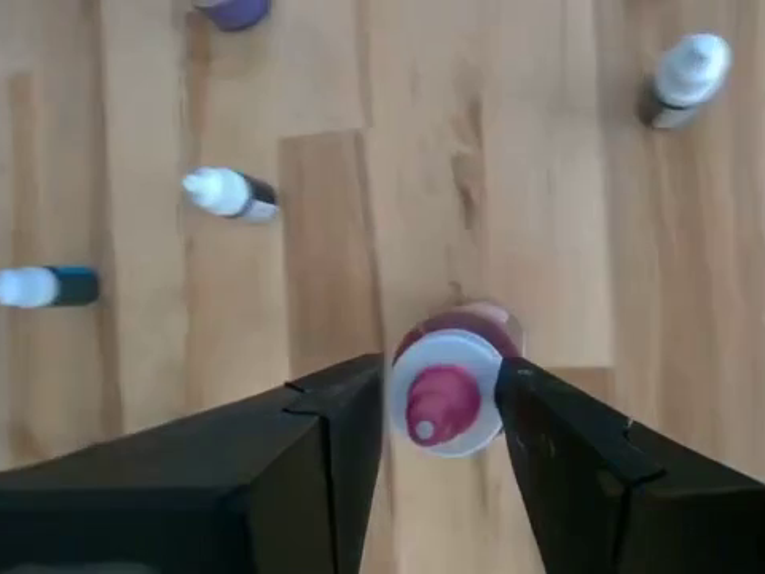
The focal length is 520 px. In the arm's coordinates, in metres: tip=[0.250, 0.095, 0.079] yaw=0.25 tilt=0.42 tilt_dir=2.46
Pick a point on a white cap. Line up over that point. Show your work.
White cap: at (219, 190)
Spot straight below the gripper: (451, 377)
Offset right in the image ~ -0.087 m
Offset up in the image ~ 0.049 m
Image right, in the arm's axes = (cos(yaw), sin(yaw)) = (cos(0.25), sin(0.25)) = (0.969, 0.247)
Image up, in the arm's axes = (-sin(yaw), cos(yaw)) = (-0.247, 0.969)
Move = offset right * image right + offset up * image up = -0.087 * (0.969, 0.247) + 0.049 * (-0.247, 0.969) = (-0.096, 0.026) m
Goal = tip + move = (0.250, 0.095) + (-0.096, 0.026) = (0.154, 0.121) m
Length of the move = sqrt((-0.096)**2 + 0.026**2) = 0.099 m
Already lined up (within 0.02 m)? 0.099 >= 0.02, so no
